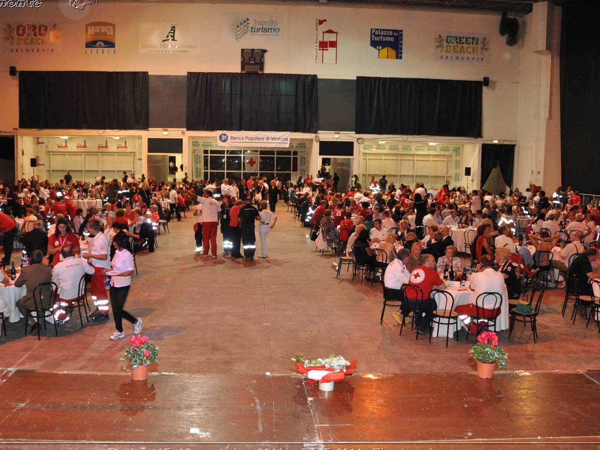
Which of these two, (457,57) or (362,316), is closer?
(362,316)

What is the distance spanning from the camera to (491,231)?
1047cm

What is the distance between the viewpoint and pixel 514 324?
25.6ft

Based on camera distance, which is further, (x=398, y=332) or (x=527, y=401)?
(x=398, y=332)

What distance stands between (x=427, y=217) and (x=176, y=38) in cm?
1711

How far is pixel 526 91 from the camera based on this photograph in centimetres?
2655

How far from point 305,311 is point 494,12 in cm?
2338

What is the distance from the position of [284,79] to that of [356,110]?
3.81 metres

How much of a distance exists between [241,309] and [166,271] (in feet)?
10.5

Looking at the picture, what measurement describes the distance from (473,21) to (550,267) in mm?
19332

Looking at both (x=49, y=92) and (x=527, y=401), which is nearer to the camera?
(x=527, y=401)

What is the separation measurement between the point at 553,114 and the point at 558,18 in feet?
14.0

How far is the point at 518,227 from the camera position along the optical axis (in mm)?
16367

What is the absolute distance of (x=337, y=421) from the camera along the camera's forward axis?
495 centimetres

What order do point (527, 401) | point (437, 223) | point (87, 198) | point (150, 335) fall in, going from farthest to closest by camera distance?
point (87, 198) → point (437, 223) → point (150, 335) → point (527, 401)

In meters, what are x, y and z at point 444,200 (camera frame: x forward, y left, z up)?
(19.56, -5.14, 0.86)

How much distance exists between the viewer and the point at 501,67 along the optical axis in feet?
88.1

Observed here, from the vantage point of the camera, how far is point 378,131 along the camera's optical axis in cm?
2675

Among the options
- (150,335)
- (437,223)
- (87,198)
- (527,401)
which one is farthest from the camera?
(87,198)

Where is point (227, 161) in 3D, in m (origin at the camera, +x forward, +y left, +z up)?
(28.52, 3.87, 3.36)

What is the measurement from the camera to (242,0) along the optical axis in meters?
25.1

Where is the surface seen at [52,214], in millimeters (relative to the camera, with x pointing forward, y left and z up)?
(12811, 5986, 264)

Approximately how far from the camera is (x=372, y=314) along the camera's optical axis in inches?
330
